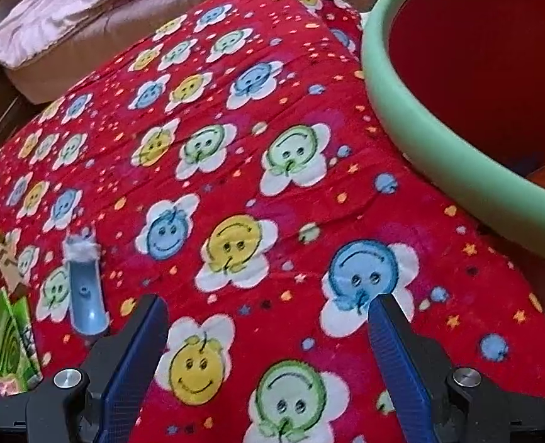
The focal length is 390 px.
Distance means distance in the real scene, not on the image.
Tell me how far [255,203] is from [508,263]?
110mm

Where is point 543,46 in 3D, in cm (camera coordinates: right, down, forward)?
(21.4, -13.4, 22.8)

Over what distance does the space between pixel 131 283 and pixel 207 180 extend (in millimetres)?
65

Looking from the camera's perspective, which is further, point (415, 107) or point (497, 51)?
point (497, 51)

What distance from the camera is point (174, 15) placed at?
0.850 metres

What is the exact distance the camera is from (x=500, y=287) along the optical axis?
0.368 ft

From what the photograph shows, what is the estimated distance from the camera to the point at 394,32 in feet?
0.621

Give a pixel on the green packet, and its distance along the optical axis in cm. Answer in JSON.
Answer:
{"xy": [5, 353], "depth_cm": 19.0}

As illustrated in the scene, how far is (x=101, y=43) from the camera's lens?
1034mm

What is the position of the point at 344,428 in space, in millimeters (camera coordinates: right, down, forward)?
(23, 66, 110)

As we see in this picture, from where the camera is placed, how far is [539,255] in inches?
4.45

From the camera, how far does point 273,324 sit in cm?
14.1

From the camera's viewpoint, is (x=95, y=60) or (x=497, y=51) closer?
(x=497, y=51)

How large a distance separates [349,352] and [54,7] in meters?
1.795

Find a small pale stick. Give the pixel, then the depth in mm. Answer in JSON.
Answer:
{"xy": [13, 270], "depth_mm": 225}

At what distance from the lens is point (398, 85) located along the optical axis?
0.486 ft

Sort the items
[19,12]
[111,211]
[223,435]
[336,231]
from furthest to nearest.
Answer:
[19,12] → [111,211] → [336,231] → [223,435]

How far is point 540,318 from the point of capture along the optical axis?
4.08 inches

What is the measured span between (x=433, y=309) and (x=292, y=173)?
0.287 feet
